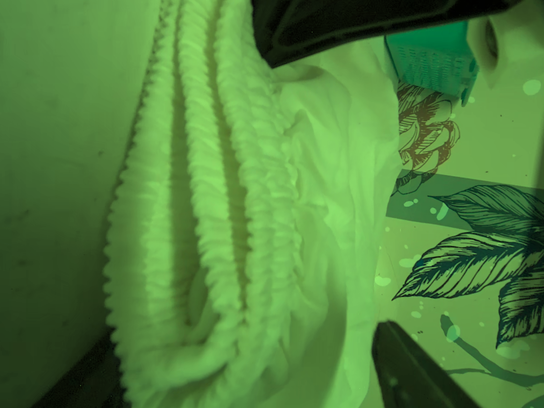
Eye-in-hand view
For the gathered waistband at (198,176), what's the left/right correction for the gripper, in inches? 0.6 inches left
